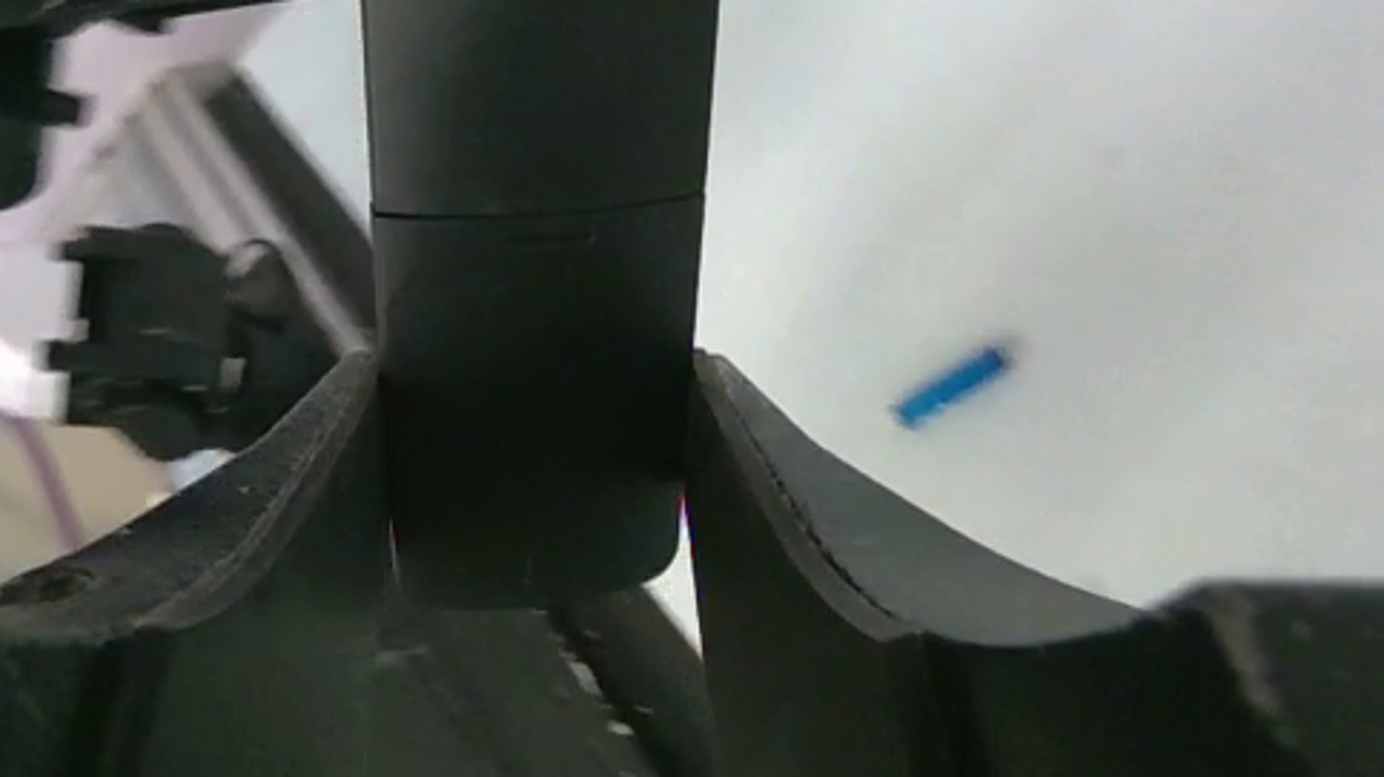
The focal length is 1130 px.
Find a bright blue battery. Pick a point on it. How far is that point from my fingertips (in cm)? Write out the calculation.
Where the fingertips would meet: at (539, 378), depth ≈ 14.9 cm
Bright blue battery: at (990, 359), depth ≈ 40.0 cm
Ahead = object depth − fingertip depth = 40.0 − 14.9 = 25.1 cm
Right of the fingertips ≈ 15.9 cm
Down from the fingertips ≈ 2.2 cm
Total distance = √(ahead² + right² + down²) = √(25.1² + 15.9² + 2.2²) = 29.8 cm
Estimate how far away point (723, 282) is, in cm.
47.6
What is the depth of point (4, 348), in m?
0.433
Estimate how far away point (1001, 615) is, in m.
0.066
